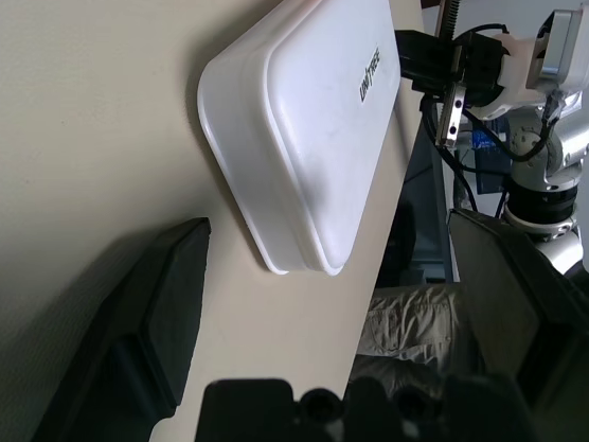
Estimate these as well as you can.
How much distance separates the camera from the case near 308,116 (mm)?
132mm
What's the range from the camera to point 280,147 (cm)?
12.2cm
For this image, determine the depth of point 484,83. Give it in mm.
314mm
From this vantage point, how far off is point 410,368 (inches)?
34.8in
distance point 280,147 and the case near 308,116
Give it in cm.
1.7cm
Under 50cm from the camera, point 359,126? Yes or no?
yes
